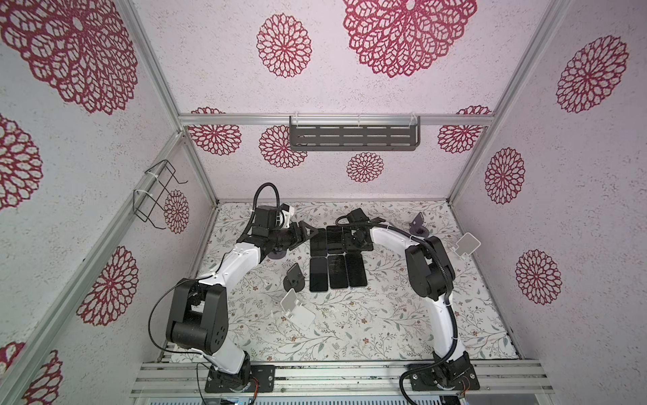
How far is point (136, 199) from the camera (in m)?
0.723
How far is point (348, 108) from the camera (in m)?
0.932
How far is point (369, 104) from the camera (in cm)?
92.8
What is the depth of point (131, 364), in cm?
74.0
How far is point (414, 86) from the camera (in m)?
0.877
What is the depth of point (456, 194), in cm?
123.3
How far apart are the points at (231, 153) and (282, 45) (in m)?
0.471
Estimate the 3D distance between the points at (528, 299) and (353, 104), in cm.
89.7
